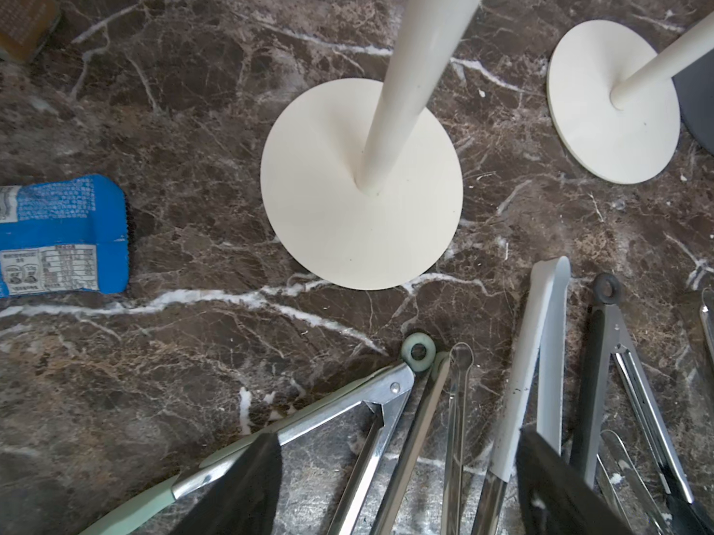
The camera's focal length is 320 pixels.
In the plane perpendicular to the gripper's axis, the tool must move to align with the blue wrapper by 19.2 cm to the left and 2.4 cm up.
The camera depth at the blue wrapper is 16.8 cm.
